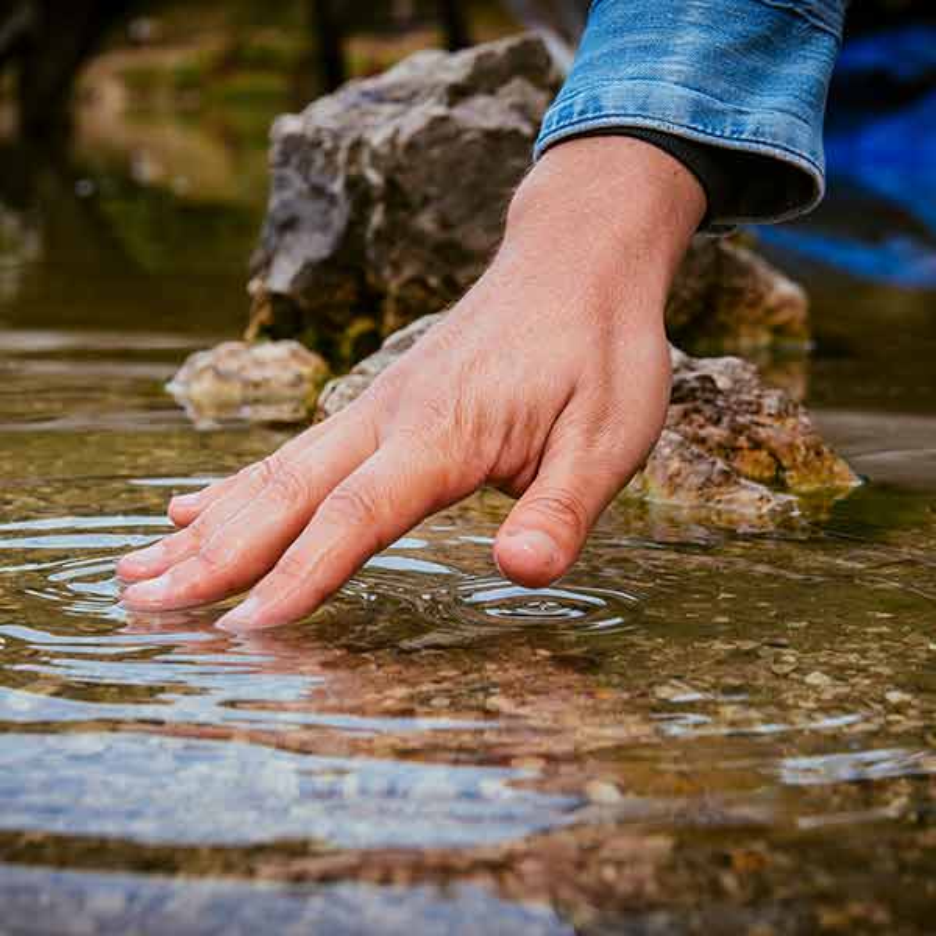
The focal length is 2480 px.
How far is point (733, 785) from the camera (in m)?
0.500
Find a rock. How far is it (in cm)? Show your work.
Location: (445, 209)
Edges: (272, 181), (801, 289)
Span in the image = sqrt((801 - 272)^2 + (289 - 181)^2) = 540 px
Actual span: about 25.0 cm
Depth = focal length * actual span / span in the image = 2480 * 25.0 / 540 = 114.8 cm
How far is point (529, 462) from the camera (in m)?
0.572
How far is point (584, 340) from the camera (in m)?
0.564
